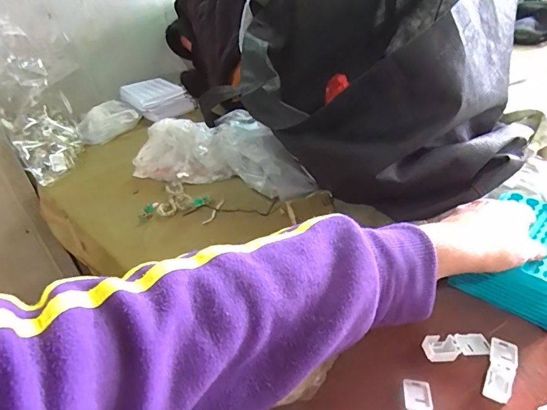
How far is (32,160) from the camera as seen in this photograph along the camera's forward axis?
62.3cm

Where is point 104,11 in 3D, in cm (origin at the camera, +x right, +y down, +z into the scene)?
(-31.4, -36.0, 76.7)

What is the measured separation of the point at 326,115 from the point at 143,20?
26.17 inches

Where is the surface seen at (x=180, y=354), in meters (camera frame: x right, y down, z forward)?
(-0.044, 0.071, 0.194)

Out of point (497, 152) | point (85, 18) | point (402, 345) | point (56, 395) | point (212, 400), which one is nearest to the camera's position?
point (56, 395)

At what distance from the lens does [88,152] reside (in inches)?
27.34

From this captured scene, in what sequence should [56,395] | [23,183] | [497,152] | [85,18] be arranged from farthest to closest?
[85,18] > [23,183] > [497,152] > [56,395]

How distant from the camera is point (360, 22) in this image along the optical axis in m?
0.64

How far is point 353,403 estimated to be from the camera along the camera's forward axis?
31.6cm

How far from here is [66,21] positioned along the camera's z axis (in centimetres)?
72.2

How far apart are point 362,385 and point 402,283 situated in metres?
0.11

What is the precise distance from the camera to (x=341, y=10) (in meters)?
0.61

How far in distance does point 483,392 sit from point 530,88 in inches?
25.29

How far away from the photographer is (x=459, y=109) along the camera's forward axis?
0.34m

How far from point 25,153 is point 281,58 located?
39.9cm

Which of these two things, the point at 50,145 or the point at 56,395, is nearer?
the point at 56,395

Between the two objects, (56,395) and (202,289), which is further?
(202,289)

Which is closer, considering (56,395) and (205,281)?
(56,395)

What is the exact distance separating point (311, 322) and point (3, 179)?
1.734 ft

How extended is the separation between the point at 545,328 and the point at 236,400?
0.30 m

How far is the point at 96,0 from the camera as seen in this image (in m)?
0.74

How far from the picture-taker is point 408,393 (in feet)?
1.02

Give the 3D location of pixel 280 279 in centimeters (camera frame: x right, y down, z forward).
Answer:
(0.4, 4.1, 22.5)
